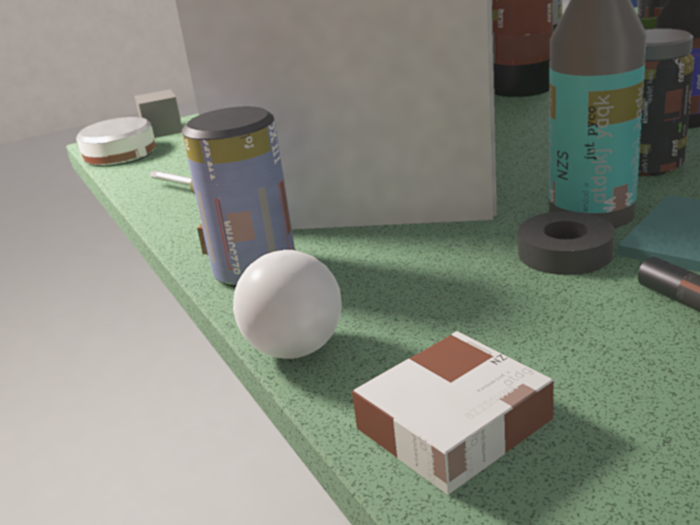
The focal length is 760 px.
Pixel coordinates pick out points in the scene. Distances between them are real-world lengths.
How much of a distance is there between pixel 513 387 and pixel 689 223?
26.4cm

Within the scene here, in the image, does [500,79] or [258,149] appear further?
[500,79]

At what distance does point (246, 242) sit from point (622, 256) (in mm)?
271

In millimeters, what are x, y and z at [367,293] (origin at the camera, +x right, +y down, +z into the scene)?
(12, 22, 543)

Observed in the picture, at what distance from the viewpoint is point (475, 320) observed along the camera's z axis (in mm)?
495

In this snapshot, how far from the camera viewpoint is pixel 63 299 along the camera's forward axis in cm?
218.1

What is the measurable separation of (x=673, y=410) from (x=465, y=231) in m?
0.25

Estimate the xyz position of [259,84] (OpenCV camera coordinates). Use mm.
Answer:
(-71, -141, 603)

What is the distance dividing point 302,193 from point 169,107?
0.38m

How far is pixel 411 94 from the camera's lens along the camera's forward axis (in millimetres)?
591

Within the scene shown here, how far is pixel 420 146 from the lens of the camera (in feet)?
2.00

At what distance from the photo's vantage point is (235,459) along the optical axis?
1486 millimetres

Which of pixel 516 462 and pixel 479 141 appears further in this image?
pixel 479 141

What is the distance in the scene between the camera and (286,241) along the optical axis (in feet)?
1.87

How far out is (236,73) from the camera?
1.972 feet

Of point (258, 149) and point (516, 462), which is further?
point (258, 149)

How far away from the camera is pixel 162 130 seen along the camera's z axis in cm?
95.4
